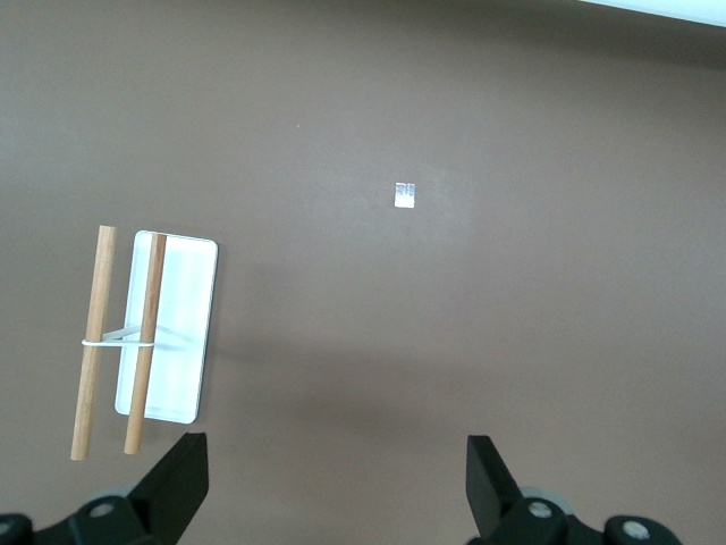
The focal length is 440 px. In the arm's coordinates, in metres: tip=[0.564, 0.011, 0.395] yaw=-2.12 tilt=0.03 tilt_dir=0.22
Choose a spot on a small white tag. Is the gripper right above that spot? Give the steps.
Small white tag: pixel (404, 190)
Where the gripper would land: (366, 305)
Error right in the image ≈ 0.051 m
Error up in the image ≈ 0.146 m
Image right, in the arm's axes = (cos(yaw), sin(yaw)) = (cos(-2.12), sin(-2.12)) = (-0.522, -0.853)
Image up, in the arm's axes = (-sin(yaw), cos(yaw)) = (0.853, -0.522)
Move = error right × image right + error up × image up = 0.051 × (-0.522, -0.853) + 0.146 × (0.853, -0.522) = (0.098, -0.120) m
New position = tip + move = (0.564, 0.011) + (0.098, -0.120) = (0.662, -0.109) m
Distance to move = √(0.098² + (-0.120)²) = 0.155 m
Lined up (within 0.02 m)? 0.155 ≥ 0.02, so no
